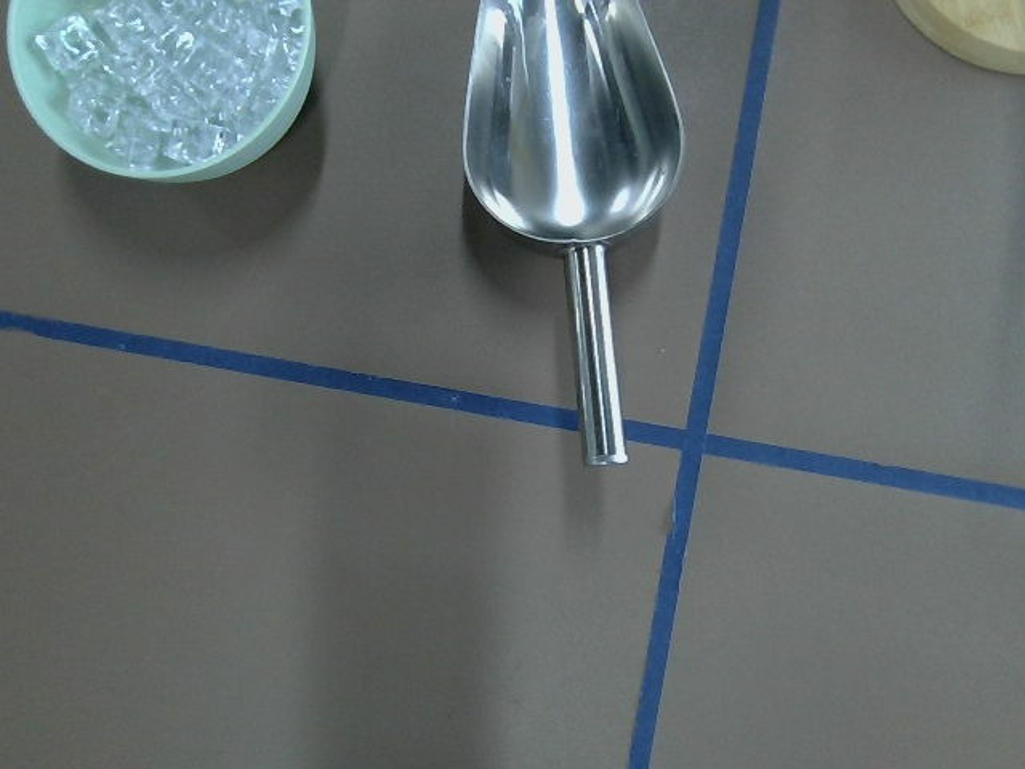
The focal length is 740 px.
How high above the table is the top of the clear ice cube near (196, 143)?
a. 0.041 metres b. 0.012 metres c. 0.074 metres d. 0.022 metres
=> a. 0.041 metres
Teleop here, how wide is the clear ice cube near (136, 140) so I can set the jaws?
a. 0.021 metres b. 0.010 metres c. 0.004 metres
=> a. 0.021 metres
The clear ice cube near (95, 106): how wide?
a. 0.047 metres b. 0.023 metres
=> b. 0.023 metres
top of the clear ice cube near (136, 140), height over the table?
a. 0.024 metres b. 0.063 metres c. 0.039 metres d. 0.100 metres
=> c. 0.039 metres
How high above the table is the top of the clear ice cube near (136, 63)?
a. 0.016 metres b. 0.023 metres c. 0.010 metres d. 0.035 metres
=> d. 0.035 metres
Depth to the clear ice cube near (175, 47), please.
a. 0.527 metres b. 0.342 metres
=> b. 0.342 metres
